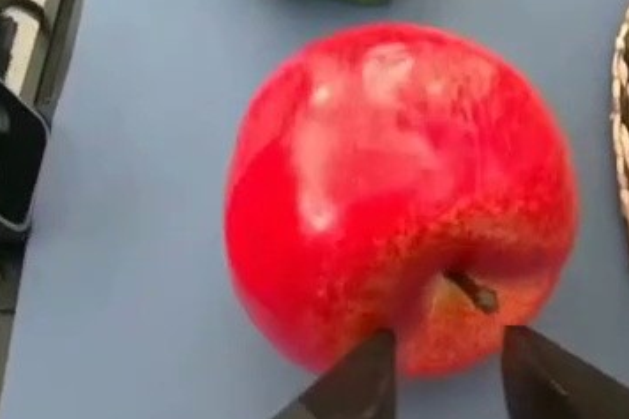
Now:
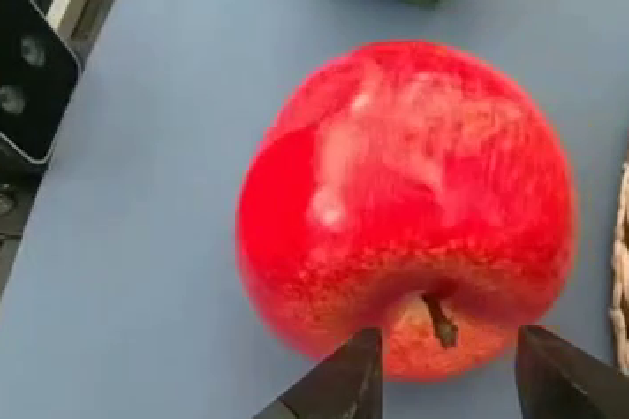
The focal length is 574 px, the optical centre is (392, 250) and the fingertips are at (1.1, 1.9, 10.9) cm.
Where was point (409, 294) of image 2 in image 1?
[431, 275]
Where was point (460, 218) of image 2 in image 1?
[459, 177]
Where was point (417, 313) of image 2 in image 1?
[445, 292]
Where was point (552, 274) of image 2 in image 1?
[565, 209]
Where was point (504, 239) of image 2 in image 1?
[510, 182]
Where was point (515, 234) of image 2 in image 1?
[519, 173]
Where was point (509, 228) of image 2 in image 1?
[512, 170]
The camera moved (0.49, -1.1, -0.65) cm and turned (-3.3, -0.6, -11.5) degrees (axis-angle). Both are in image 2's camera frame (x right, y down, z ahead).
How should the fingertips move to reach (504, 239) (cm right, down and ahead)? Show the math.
In image 1: (510, 182)
Lens distortion: small
Without the rotation = (510, 182) rotated by (3.3, 0.6, 11.5) degrees = (532, 174)
Disparity in y = 174 - 239 = -65 px
Pixels from centre = 174 - 250 = -76 px
Depth = (focal length * move down - pixels from centre * move ahead) / disparity = (574 * (-1.1) - (-76) * (-0.65)) / (-65) = (-631.4 - 49.4) / (-65) = -680.8 / (-65) = 10.5 cm
Right of the camera = (x - centre x) * depth / focal length = (504 - 392) * 10.5 / 574 = 2.0 cm
Down from the camera = (y - centre y) * depth / focal length = (239 - 250) * 10.5 / 574 = -0.2 cm
From the fingertips = (right, down, depth) - fingertips = (2.0, -0.2, 10.5) - (1.1, 1.9, 10.9) = (0.9, -2.1, -0.4) cm
Would the fingertips close on that exact spot? no
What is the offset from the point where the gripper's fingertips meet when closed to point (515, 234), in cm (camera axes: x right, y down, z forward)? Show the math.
In image 1: (519, 173)
Lens distortion: small
Without the rotation = (519, 173) rotated by (3.3, 0.6, 11.5) degrees = (543, 167)
Disparity in y = 167 - 234 = -67 px
Pixels from centre = 167 - 250 = -83 px
Depth = (focal length * move down - pixels from centre * move ahead) / disparity = (574 * (-1.1) - (-83) * (-0.65)) / (-67) = (-631.4 - 53.95) / (-67) = -685.35 / (-67) = 10.2 cm
Right of the camera = (x - centre x) * depth / focal length = (515 - 392) * 10.2 / 574 = 2.2 cm
Down from the camera = (y - centre y) * depth / focal length = (234 - 250) * 10.2 / 574 = -0.3 cm
From the fingertips = (right, down, depth) - fingertips = (2.2, -0.3, 10.2) - (1.1, 1.9, 10.9) = (1.1, -2.2, -0.7) cm
Would the fingertips close on that exact spot? no
